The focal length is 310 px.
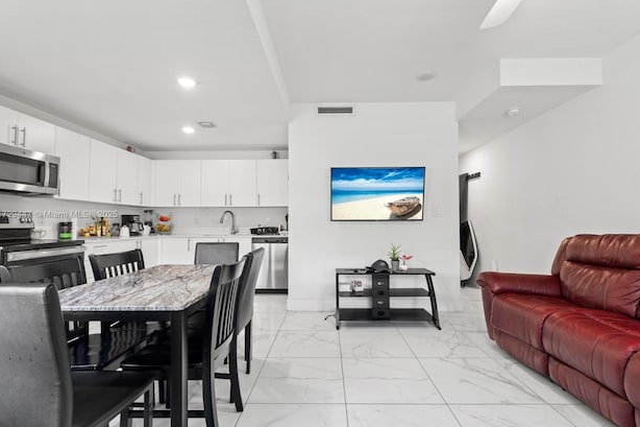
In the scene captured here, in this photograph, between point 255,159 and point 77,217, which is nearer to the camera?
point 77,217

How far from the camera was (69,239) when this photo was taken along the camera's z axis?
3715 millimetres

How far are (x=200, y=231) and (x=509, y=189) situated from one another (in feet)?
16.3

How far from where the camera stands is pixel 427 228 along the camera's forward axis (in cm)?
398

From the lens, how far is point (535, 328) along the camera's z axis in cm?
214

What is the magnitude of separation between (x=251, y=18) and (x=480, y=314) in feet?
12.6

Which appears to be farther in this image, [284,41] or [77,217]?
[77,217]

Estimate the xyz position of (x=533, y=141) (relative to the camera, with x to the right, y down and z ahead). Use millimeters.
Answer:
(2606, -879, 3871)

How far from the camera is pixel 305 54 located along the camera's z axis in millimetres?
2888

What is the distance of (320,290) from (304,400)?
2.03 m

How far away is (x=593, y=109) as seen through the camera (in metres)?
3.05

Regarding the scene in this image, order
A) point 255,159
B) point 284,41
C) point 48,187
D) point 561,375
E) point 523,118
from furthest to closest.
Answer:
point 255,159, point 523,118, point 48,187, point 284,41, point 561,375

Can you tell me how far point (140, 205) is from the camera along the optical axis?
197 inches

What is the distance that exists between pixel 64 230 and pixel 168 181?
1.77 m

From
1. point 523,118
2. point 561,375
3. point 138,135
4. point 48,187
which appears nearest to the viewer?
point 561,375

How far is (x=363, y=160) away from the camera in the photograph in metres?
4.01

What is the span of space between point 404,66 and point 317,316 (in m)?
2.87

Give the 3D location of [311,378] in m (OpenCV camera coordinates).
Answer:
(-0.06, 1.17, 2.22)

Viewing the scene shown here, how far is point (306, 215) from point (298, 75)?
1.63 metres

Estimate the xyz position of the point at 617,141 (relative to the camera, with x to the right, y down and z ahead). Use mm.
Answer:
(2625, -634, 2798)

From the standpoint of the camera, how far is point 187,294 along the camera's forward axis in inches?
56.9

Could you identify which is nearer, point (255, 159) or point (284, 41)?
point (284, 41)

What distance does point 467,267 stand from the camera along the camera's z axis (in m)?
5.38
